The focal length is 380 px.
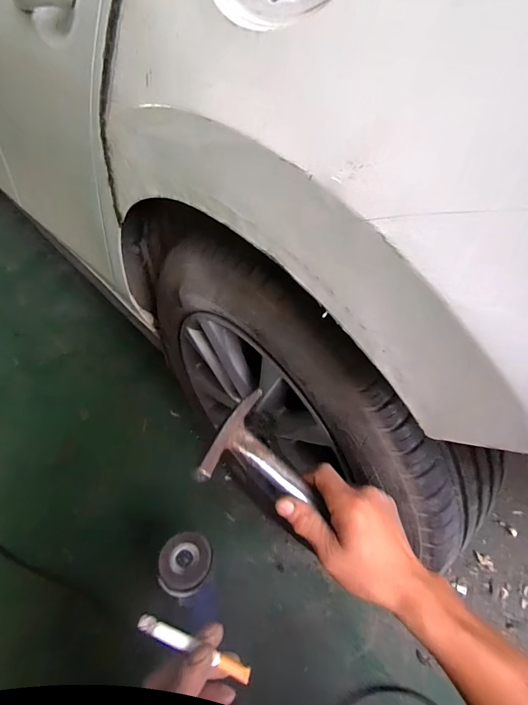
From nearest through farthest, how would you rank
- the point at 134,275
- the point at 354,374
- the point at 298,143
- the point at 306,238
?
the point at 298,143 → the point at 306,238 → the point at 354,374 → the point at 134,275

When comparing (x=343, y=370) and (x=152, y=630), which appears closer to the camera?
(x=152, y=630)

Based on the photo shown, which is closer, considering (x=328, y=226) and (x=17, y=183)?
(x=328, y=226)

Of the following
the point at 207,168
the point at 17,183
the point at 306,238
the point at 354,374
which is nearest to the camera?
the point at 306,238

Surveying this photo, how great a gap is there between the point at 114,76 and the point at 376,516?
478mm

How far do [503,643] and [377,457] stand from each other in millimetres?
161

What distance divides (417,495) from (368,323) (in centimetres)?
22.0

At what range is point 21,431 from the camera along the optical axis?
1.020m

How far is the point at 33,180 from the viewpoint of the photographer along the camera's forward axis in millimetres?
1078

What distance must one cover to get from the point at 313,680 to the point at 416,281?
29.09 inches

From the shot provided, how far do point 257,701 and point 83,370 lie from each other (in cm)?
90.3

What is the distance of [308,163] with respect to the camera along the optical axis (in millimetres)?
233

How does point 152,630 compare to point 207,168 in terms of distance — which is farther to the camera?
point 207,168

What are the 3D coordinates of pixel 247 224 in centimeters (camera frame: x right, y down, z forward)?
(-1.3, -10.3, 30.3)

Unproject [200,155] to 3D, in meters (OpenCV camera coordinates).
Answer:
(-0.052, -0.162, 0.310)

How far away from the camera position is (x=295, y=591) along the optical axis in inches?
29.48

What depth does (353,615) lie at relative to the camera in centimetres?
71.0

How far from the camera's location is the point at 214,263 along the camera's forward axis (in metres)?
0.455

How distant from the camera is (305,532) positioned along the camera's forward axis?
0.323 m

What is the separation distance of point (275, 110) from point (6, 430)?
110.7 centimetres

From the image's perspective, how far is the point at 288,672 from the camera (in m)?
0.663

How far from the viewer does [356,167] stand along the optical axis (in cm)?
21.4

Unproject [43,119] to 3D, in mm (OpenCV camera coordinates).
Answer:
(-556, -587, 947)
